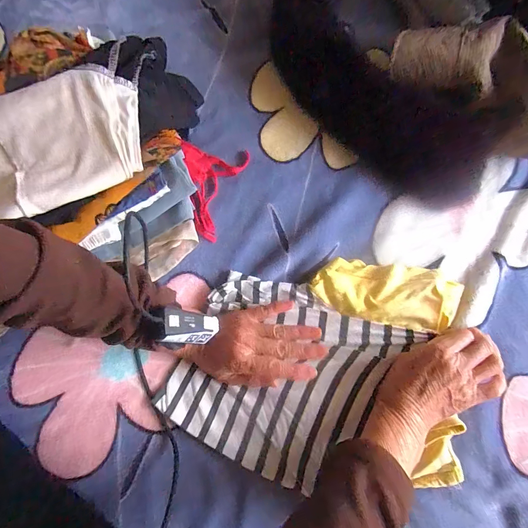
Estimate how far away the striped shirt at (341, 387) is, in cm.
38.1
